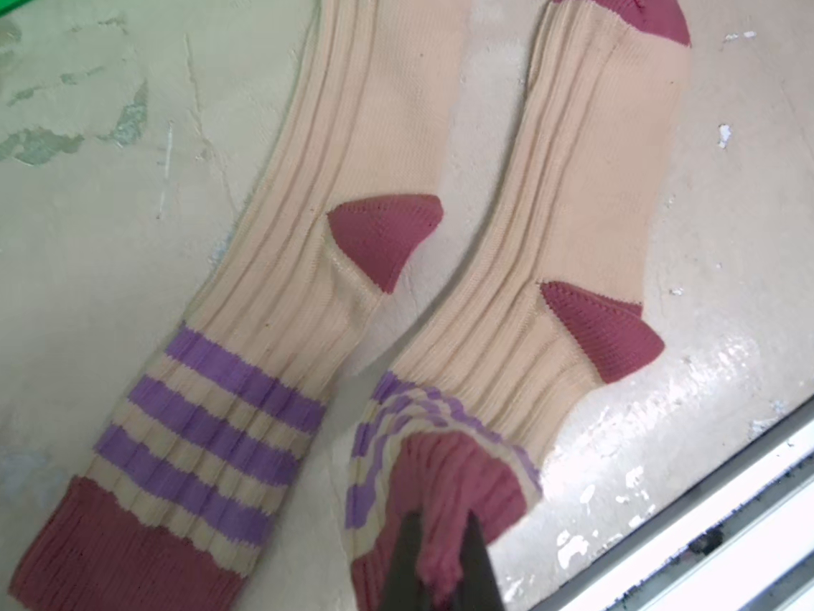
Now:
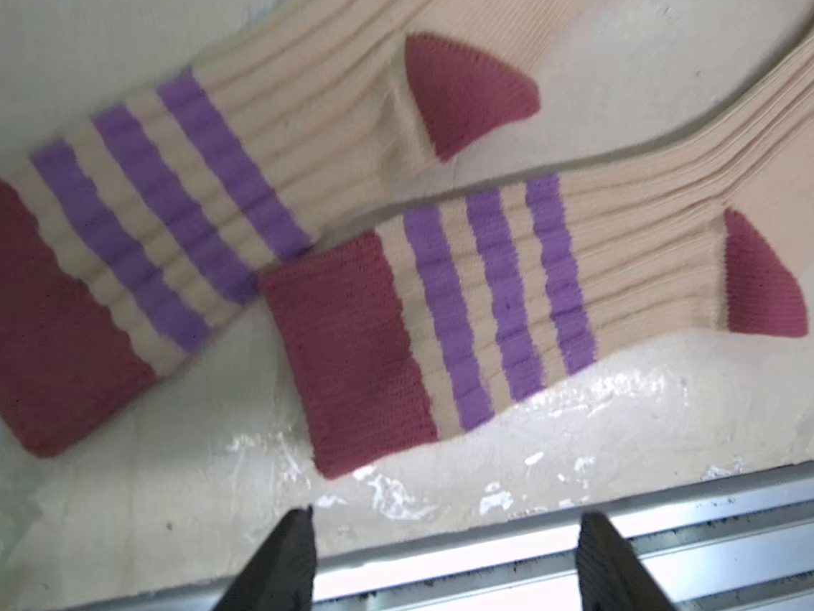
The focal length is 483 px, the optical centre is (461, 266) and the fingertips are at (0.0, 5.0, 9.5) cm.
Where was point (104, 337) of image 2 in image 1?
[192, 563]
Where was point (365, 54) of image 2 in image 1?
[303, 243]
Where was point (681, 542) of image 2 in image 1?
[767, 505]
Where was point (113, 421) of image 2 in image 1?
out of view
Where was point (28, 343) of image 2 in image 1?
[138, 598]
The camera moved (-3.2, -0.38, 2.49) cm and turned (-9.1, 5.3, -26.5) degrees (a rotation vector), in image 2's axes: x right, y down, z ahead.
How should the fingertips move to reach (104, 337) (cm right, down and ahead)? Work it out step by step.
In image 1: (192, 563)
Lens distortion: small, but non-square pixels can throw off triangulation
Depth ≈ 14.8 cm
Right of the camera ≈ -10.9 cm
Down from the camera ≈ 2.0 cm
Offset = (right, down, depth) - fingertips = (-10.9, 2.0, 14.8) - (0.0, 5.0, 9.5) = (-10.9, -3.0, 5.3) cm
Would the fingertips close on that exact spot? no
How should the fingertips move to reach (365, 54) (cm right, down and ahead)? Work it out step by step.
In image 1: (303, 243)
Lens distortion: small
Without the rotation = (303, 243) rotated by (9.1, -5.3, 26.5) degrees = (295, 81)
Parallax in x = 295 - 365 = -70 px
Pixels from centre = 295 - 461 = -166 px
Depth = (focal length * move right - pixels from centre * move ahead) / parallax = (483 * (-3.2) - (-166) * 2.49) / (-70) = (-1545.6 - (-413.34)) / (-70) = -1132.26 / (-70) = 16.2 cm
Right of the camera ≈ -3.2 cm
Down from the camera ≈ -6.7 cm
Offset = (right, down, depth) - fingertips = (-3.2, -6.7, 16.2) - (0.0, 5.0, 9.5) = (-3.2, -11.7, 6.7) cm
Would the fingertips close on that exact spot? no
